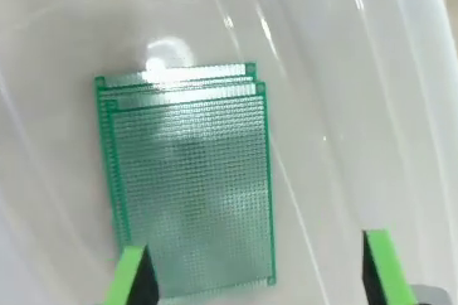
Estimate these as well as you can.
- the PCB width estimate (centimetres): 8.7
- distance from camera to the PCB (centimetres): 23.6
